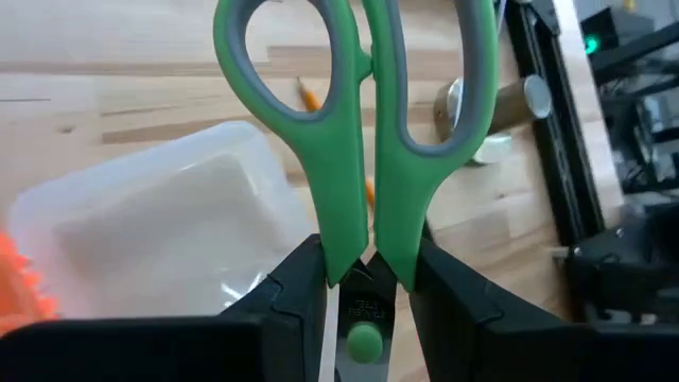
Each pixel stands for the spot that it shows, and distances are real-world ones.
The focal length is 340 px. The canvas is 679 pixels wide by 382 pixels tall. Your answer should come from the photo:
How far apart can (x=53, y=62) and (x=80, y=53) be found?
1.5 cm

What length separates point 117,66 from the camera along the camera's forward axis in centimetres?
22.1

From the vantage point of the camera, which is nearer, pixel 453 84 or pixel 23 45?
pixel 23 45

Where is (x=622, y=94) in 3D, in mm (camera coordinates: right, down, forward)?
(1729, -611, 2094)

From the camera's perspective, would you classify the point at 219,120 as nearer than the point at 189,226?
No

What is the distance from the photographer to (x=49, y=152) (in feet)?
0.647

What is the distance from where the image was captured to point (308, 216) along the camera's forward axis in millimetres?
268

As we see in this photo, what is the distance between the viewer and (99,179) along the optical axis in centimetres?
20.7

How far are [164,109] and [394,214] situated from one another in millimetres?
201

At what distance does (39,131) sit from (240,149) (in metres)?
0.115

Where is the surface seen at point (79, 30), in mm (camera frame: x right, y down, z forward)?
(-166, -103, 214)

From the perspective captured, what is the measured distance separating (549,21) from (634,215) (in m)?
0.301

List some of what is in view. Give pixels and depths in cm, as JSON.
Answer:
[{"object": "handles", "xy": [343, 202], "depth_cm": 9.4}]

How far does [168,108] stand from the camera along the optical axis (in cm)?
23.2

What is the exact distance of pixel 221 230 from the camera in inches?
9.21

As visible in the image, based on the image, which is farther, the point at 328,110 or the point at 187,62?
the point at 187,62

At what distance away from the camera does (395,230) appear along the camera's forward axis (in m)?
0.096

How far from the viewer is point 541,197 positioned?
0.419 meters
